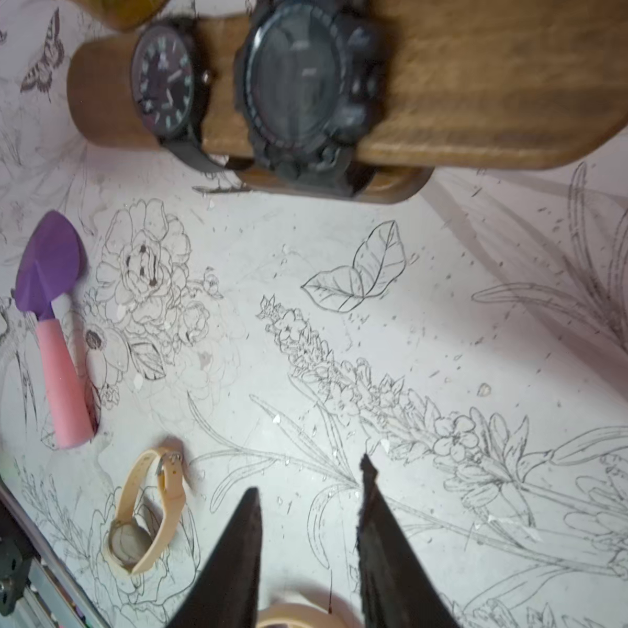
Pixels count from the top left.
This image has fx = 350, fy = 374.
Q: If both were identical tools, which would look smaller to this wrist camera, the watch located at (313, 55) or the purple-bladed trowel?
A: the purple-bladed trowel
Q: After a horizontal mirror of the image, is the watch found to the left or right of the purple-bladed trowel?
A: left
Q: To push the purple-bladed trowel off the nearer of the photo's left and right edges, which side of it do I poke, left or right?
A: right
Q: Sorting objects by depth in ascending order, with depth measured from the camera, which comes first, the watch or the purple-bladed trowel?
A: the watch
